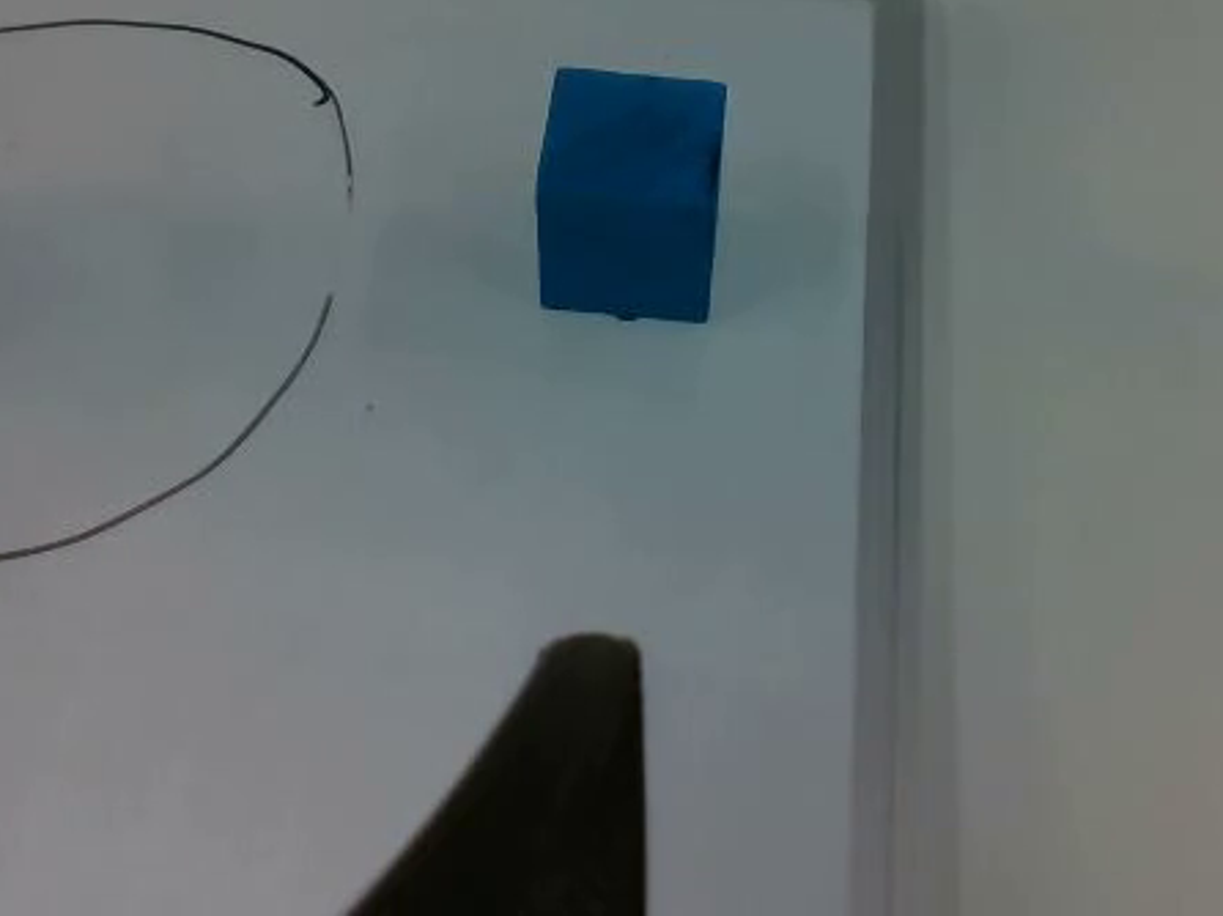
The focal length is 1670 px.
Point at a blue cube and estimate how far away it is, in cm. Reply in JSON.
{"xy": [632, 193], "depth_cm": 44.1}
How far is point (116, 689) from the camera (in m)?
0.400
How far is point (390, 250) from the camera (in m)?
0.494
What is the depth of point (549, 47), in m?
0.554
